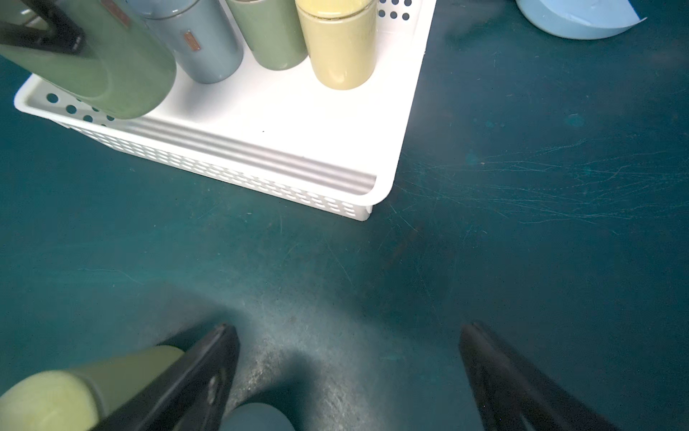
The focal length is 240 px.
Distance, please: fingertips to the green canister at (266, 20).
29.0 cm
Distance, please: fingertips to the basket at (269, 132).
24.6 cm
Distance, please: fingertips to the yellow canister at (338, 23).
24.1 cm
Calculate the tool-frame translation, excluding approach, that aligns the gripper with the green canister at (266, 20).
left 8.3 cm; up 13.7 cm
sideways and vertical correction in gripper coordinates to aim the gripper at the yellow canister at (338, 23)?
left 0.7 cm; up 12.9 cm
